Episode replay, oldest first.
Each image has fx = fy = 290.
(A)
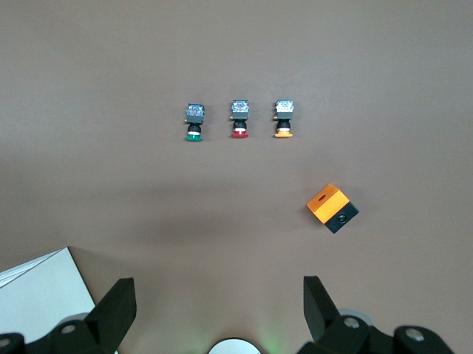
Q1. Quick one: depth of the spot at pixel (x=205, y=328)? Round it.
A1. The spot at pixel (x=205, y=328) sits about 0.73 m away.

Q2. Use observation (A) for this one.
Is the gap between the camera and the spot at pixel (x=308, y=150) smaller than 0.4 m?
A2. no

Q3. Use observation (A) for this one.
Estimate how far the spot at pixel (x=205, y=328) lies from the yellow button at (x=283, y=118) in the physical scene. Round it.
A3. Around 0.56 m, point to point.

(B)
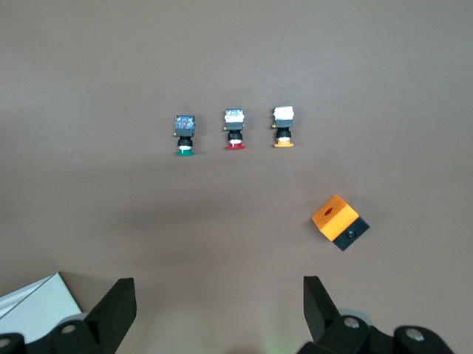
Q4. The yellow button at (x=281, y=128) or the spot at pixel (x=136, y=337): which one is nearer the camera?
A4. The closer one is the yellow button at (x=281, y=128).

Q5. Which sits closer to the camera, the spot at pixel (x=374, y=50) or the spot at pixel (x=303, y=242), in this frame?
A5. The spot at pixel (x=374, y=50), I think.

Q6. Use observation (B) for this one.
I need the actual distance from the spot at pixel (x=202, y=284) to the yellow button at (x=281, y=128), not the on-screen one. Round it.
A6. I get 0.39 m.

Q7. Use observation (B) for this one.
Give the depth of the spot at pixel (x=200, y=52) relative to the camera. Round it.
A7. Around 0.55 m.

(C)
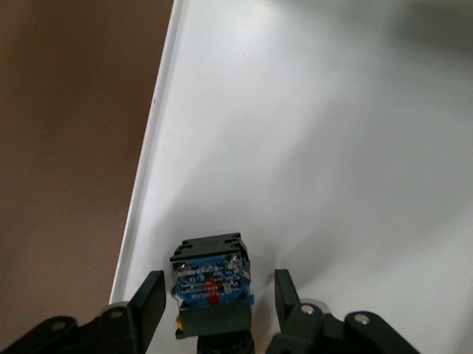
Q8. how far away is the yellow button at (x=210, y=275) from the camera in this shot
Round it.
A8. Depth: 0.13 m.

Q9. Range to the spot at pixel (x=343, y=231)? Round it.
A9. Somewhere near 0.15 m.

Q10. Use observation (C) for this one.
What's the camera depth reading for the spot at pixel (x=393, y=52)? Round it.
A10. It's about 0.14 m away.

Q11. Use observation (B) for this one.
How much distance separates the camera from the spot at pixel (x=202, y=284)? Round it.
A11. It's 0.66 m away.

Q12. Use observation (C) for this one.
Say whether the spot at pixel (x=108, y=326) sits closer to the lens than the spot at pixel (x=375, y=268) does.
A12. yes

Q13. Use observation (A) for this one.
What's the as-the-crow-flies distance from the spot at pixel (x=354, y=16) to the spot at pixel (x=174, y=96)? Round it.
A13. It's about 0.42 m.

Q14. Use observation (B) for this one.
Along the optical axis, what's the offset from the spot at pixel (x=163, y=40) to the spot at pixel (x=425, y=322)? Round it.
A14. Around 0.11 m deeper.

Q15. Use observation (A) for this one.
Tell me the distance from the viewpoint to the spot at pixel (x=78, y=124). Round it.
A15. Approximately 0.65 m.

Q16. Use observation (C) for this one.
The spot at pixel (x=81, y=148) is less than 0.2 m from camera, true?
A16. yes

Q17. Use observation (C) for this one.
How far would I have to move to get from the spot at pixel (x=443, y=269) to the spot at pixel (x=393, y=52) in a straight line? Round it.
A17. It's about 0.12 m.

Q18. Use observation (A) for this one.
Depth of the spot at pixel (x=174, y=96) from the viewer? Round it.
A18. About 0.64 m from the camera.

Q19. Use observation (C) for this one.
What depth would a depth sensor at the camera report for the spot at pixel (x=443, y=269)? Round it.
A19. It's about 0.16 m away.

